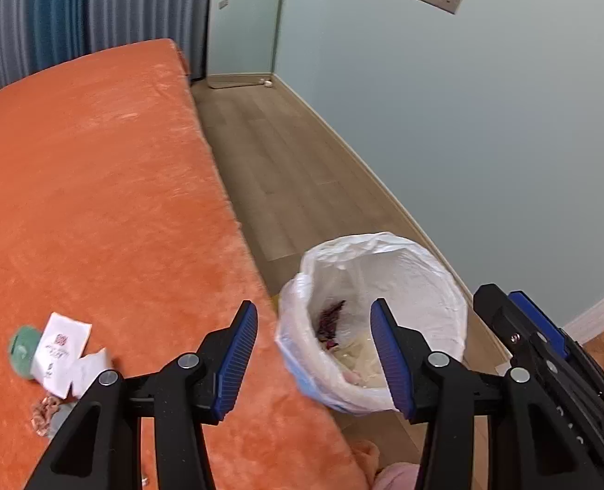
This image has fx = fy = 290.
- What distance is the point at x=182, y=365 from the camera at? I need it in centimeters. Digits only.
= 7.7
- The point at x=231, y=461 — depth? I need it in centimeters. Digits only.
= 23.3
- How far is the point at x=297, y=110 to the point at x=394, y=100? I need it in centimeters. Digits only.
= 79.1
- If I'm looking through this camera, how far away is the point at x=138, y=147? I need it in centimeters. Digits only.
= 49.6
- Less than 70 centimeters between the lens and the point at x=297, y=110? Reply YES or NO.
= NO
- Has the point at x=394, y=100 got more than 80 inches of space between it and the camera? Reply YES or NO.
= NO
